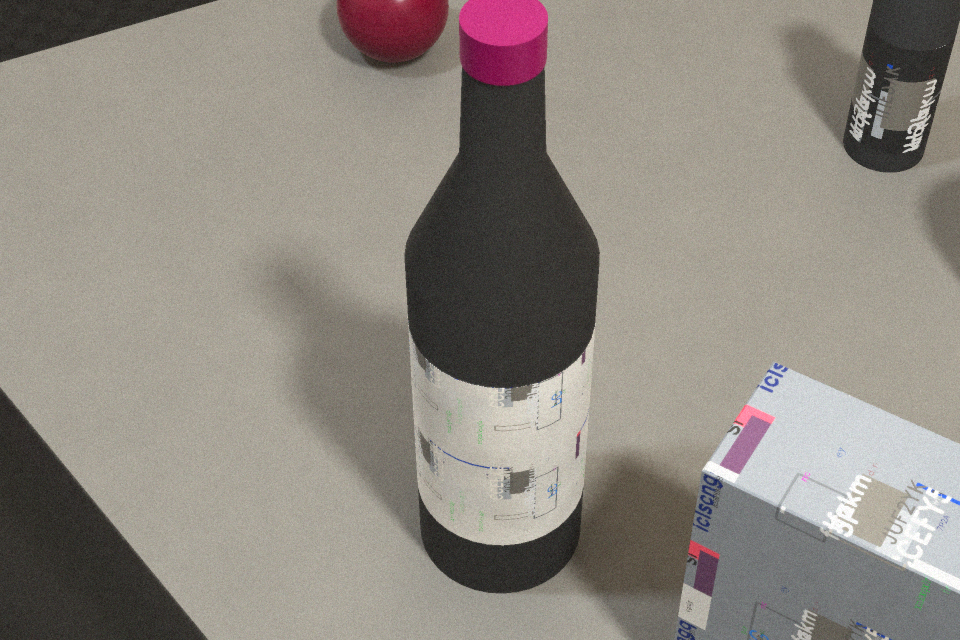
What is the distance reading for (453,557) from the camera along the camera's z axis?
0.739 m

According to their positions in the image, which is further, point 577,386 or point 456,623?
point 456,623

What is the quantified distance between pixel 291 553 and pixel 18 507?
405 millimetres

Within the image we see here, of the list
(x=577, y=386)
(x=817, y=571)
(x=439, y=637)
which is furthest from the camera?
(x=439, y=637)

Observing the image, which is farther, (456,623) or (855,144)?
(855,144)

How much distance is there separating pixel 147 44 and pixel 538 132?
502mm

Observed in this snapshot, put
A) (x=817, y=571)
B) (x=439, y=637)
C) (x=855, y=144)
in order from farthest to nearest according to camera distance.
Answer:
(x=855, y=144) > (x=439, y=637) > (x=817, y=571)

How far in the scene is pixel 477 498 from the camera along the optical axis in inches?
27.34

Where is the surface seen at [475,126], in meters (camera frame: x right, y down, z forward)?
(-0.002, -0.068, 0.569)

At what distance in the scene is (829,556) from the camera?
1.934 ft

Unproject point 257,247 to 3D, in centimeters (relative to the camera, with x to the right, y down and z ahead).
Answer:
(-12.2, -4.0, 89.5)

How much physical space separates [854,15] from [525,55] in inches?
21.27

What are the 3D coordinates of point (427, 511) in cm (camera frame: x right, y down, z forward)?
(-2.4, 8.6, 73.3)

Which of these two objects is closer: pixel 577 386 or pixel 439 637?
pixel 577 386

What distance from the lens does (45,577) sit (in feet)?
1.222

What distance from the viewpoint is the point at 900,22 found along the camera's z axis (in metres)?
0.856

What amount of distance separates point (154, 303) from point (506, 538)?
262 millimetres

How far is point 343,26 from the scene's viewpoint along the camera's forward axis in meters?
0.971

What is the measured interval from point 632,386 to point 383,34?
10.73 inches

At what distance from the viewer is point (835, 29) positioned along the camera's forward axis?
3.335 feet

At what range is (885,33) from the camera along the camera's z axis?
0.867m

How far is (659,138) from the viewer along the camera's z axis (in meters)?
0.951

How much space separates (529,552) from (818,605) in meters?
0.155
